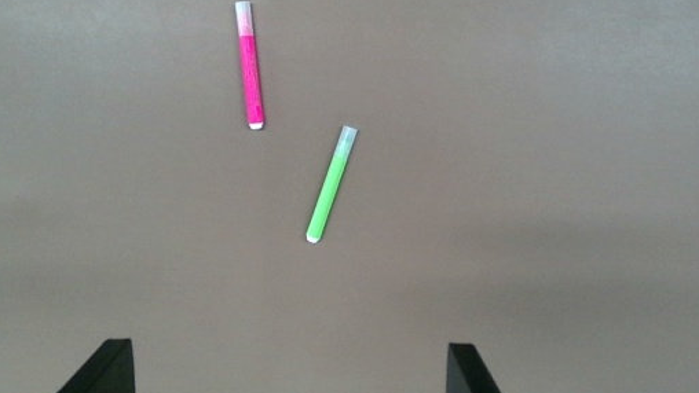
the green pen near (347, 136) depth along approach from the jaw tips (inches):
16.3
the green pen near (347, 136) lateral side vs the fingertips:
right
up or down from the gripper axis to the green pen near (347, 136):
up
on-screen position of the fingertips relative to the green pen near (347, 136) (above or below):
below
